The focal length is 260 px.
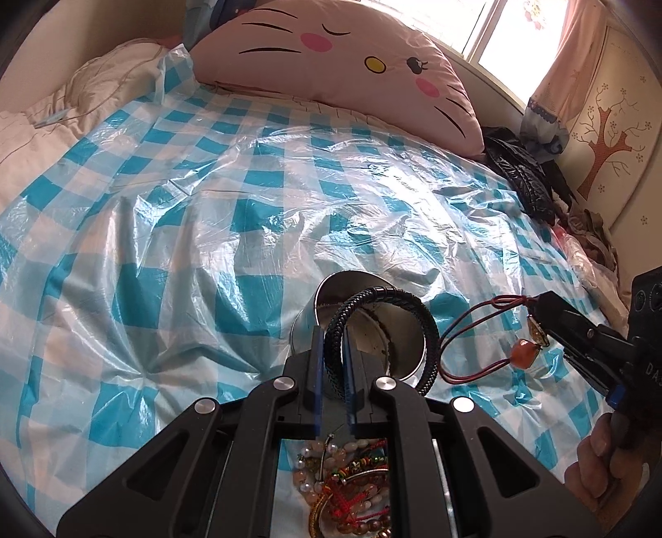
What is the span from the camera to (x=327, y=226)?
293 millimetres

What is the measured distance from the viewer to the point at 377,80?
0.624 metres

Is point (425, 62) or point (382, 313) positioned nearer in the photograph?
point (382, 313)

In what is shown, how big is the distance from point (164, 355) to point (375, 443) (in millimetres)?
171

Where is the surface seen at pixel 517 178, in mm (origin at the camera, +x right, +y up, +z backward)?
(729, 353, -740)

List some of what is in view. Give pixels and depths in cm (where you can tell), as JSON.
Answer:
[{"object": "round metal tin", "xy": [376, 332], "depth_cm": 21.3}, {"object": "orange bead", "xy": [524, 349]}, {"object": "red cord bracelet", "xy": [467, 331]}, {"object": "pink cat-face pillow", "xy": [331, 54], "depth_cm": 56.4}, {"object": "blue-and-white checked plastic sheet", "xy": [206, 231], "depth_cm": 22.6}, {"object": "black braided bracelet", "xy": [428, 326]}]

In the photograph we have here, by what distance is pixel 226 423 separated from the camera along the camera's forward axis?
66 millimetres

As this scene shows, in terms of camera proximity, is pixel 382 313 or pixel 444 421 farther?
pixel 382 313

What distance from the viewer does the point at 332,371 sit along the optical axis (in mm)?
111

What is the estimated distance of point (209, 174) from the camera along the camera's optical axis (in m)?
0.308

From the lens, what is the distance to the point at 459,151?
776mm

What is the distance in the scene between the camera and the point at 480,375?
23.0 cm

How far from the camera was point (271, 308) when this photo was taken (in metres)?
0.202

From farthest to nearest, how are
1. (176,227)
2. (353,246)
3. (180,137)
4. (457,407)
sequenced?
1. (180,137)
2. (353,246)
3. (176,227)
4. (457,407)

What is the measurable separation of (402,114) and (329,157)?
1.396 ft

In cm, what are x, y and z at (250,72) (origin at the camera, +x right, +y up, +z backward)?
(-22.9, 57.8, -55.7)

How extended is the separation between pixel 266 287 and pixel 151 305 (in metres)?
0.101

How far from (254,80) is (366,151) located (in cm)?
42.7
